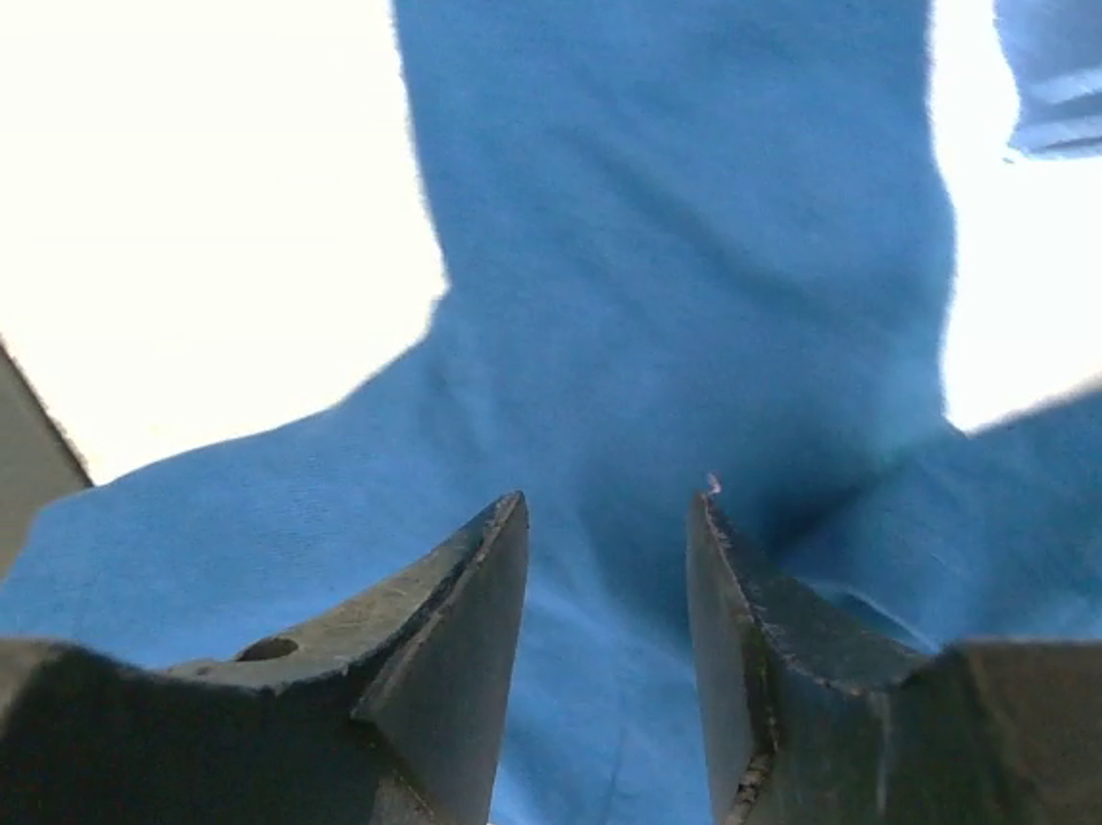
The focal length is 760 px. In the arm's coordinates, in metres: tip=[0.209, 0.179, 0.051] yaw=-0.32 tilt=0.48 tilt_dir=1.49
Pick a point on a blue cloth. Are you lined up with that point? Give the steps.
Blue cloth: at (689, 202)
Spot straight below the gripper: (622, 455)
Gap right in the picture ≈ 0.013 m
Gap up in the picture ≈ 0.056 m
Picture right, in the arm's axes = (cos(yaw), sin(yaw)) = (cos(-0.32), sin(-0.32)) = (0.949, -0.315)
Picture up, in the arm's axes = (-sin(yaw), cos(yaw)) = (0.315, 0.949)
Move = gap right × picture right + gap up × picture up = 0.013 × (0.949, -0.315) + 0.056 × (0.315, 0.949) = (0.030, 0.049) m
Target = tip + move = (0.209, 0.179) + (0.030, 0.049) = (0.239, 0.228) m
Distance to move = √(0.030² + 0.049²) = 0.057 m
Lined up (within 0.02 m)? 0.057 ≥ 0.02, so no
